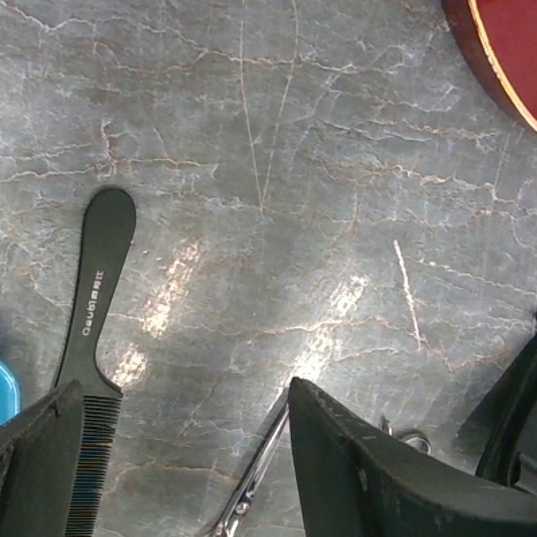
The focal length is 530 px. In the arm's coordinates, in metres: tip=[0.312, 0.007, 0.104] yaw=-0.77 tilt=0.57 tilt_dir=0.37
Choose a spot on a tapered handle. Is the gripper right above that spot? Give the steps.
Tapered handle: pixel (92, 338)
Going straight down, the gripper lands at: (132, 293)
Gap right in the picture ≈ -0.019 m
Gap up in the picture ≈ -0.019 m
Picture right, in the arm's axes = (cos(yaw), sin(yaw)) = (cos(-0.77), sin(-0.77)) = (0.718, -0.696)
Picture up, in the arm's axes = (-sin(yaw), cos(yaw)) = (0.696, 0.718)
Move = gap right × picture right + gap up × picture up = -0.019 × (0.718, -0.696) + (-0.019) × (0.696, 0.718) = (-0.027, 0.000) m
Goal = tip + move = (0.312, 0.007) + (-0.027, 0.000) = (0.285, 0.007) m
Distance to move = √((-0.027)² + 0.000²) = 0.027 m
Lined up (within 0.02 m)? 0.027 ≥ 0.02, so no
